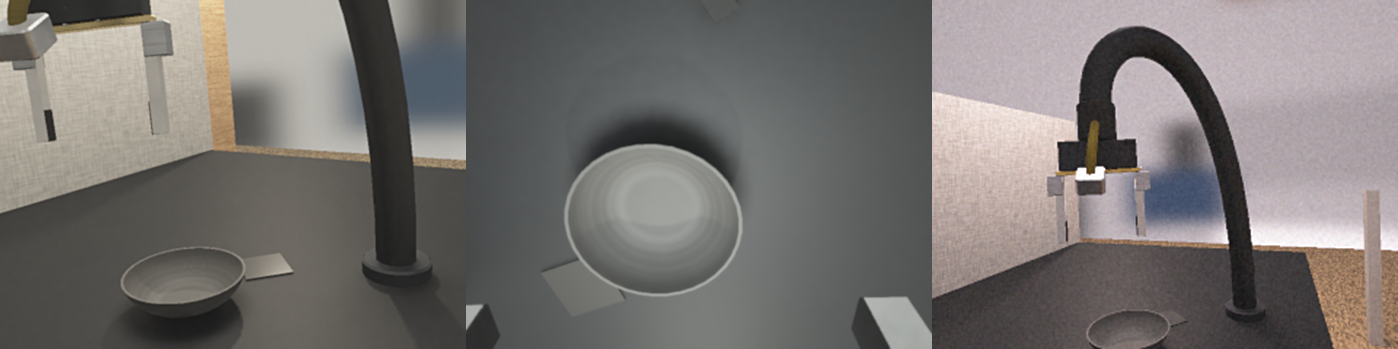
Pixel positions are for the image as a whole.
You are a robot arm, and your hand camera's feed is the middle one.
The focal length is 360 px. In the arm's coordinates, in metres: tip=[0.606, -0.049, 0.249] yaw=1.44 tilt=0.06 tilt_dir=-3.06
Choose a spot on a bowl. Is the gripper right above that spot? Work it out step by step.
Bowl: at (653, 220)
Where the gripper would land: (695, 117)
Error right in the picture ≈ -0.044 m
Error up in the picture ≈ -0.105 m
Picture right, in the arm's axes = (cos(yaw), sin(yaw)) = (cos(1.44), sin(1.44)) = (0.130, 0.991)
Picture up, in the arm's axes = (-sin(yaw), cos(yaw)) = (-0.991, 0.130)
Move = error right × picture right + error up × picture up = -0.044 × (0.130, 0.991) + (-0.105) × (-0.991, 0.130) = (0.098, -0.057) m
Goal = tip + move = (0.606, -0.049) + (0.098, -0.057) = (0.704, -0.106) m
Length of the move = √(0.098² + (-0.057)²) = 0.113 m
Lined up (within 0.02 m)? 0.113 ≥ 0.02, so no
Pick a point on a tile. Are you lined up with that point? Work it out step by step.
Tile: at (581, 288)
Where the gripper would land: (695, 117)
Error right in the picture ≈ -0.131 m
Error up in the picture ≈ -0.192 m
Picture right, in the arm's axes = (cos(yaw), sin(yaw)) = (cos(1.44), sin(1.44)) = (0.130, 0.991)
Picture up, in the arm's axes = (-sin(yaw), cos(yaw)) = (-0.991, 0.130)
Move = error right × picture right + error up × picture up = -0.131 × (0.130, 0.991) + (-0.192) × (-0.991, 0.130) = (0.173, -0.155) m
Goal = tip + move = (0.606, -0.049) + (0.173, -0.155) = (0.779, -0.204) m
Length of the move = √(0.173² + (-0.155)²) = 0.232 m
Lined up (within 0.02 m)? 0.232 ≥ 0.02, so no
